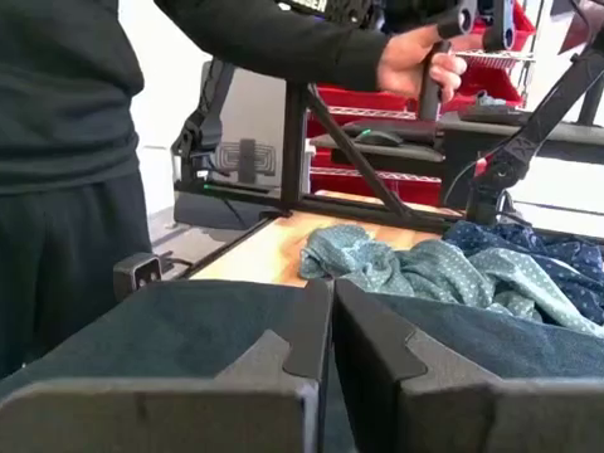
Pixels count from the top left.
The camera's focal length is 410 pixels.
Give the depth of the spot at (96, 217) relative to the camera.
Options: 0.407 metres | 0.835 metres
0.407 metres
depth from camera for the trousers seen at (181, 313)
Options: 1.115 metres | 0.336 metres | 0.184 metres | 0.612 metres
0.336 metres
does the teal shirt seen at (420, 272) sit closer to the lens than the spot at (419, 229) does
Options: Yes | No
Yes
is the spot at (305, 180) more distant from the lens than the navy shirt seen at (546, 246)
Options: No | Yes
Yes
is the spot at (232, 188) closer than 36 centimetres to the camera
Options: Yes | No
No
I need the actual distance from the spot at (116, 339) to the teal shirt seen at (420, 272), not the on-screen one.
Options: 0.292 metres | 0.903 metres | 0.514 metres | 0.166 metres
0.292 metres
